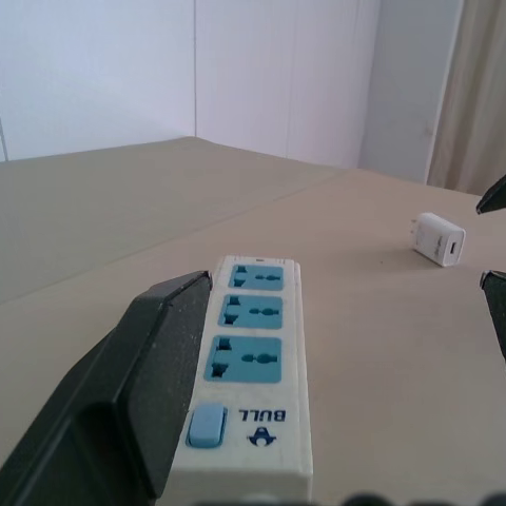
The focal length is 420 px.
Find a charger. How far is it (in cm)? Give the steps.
Position in the image: (440, 238)
Opposite edges: (414, 228), (461, 251)
Apparent size = √((461 - 414)² + (251 - 228)²) = 52 px
True size ≈ 5.0 cm
Depth = focal length × true size / apparent size = 420 × 5.0 / 52 = 40.4 cm
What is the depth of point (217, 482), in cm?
13.7
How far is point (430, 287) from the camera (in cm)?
36.0
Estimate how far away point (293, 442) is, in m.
0.149
